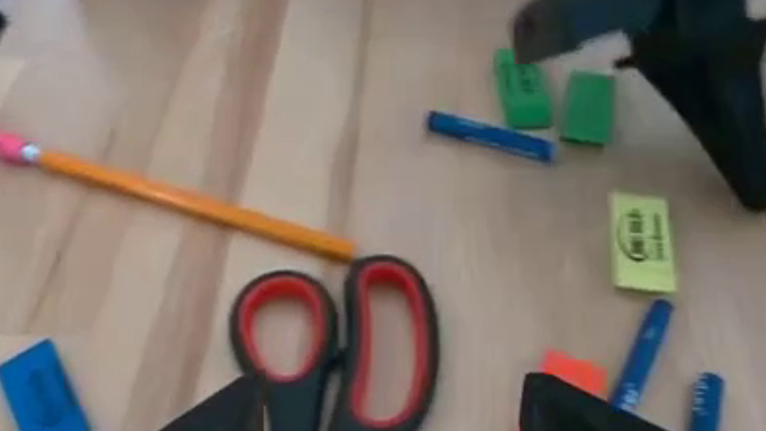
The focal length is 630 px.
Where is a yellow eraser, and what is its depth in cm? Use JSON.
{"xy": [644, 268], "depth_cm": 22.6}
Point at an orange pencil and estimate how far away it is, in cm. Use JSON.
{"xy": [14, 150], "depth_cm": 28.9}
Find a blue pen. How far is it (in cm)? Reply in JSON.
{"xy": [450, 125], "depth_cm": 27.4}
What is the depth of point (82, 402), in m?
0.223
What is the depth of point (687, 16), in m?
0.201
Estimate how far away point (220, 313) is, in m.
0.238
